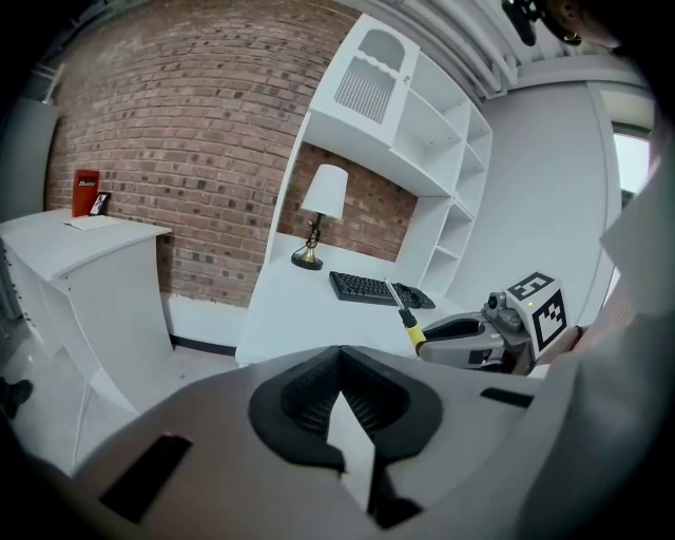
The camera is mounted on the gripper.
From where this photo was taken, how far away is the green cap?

Not found

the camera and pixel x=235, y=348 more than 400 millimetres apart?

Yes

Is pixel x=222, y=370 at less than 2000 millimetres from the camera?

Yes

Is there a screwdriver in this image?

Yes

